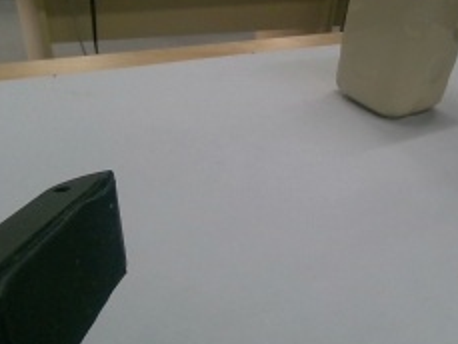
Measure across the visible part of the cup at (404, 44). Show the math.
Real size ≈ 9.6 cm
Opposite edges: (345, 31), (456, 56)
Apparent size = √((456 - 345)² + (56 - 31)²) = 114 px
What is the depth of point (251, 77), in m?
0.422
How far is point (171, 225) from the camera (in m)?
0.234
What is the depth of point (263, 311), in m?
0.195
